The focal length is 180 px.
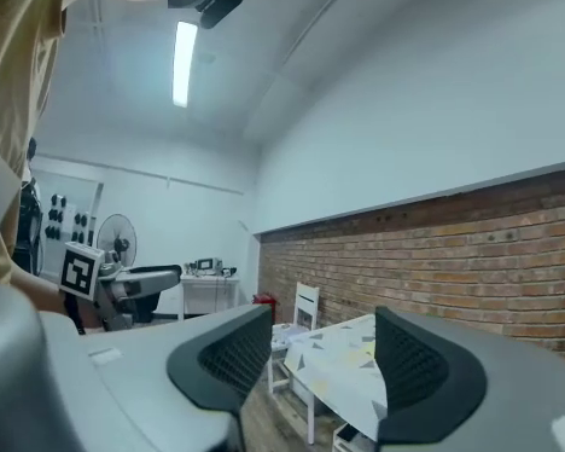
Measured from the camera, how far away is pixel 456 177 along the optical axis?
1.757 ft

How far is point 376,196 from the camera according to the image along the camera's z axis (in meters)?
0.950

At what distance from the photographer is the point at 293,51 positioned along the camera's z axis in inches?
56.96

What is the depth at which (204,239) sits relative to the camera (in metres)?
2.869

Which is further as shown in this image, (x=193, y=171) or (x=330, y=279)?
(x=193, y=171)

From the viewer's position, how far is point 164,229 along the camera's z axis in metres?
2.632

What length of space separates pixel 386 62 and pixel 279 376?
2734mm

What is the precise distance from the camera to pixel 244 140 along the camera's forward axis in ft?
10.811

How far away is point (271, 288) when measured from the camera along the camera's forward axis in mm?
2529

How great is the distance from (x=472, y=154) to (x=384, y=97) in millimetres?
735

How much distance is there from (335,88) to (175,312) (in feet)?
11.537

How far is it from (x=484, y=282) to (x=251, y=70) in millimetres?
2852

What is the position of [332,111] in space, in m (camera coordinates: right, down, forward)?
(0.421, -1.047, 1.441)

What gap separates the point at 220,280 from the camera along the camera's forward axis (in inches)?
97.58

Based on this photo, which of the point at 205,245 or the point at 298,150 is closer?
the point at 298,150

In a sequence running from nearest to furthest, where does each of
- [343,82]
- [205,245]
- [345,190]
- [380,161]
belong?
[380,161], [345,190], [343,82], [205,245]

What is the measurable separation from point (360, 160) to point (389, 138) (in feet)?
0.808

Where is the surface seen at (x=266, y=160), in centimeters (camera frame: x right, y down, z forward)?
(-29.8, -110.6, 300.4)

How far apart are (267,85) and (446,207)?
2.462m

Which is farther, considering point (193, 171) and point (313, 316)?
point (193, 171)

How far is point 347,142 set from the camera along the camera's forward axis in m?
1.227

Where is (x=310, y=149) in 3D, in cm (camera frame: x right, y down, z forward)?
(26.3, -76.5, 170.5)

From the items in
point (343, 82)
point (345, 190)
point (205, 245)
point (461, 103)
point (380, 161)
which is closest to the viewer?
point (461, 103)
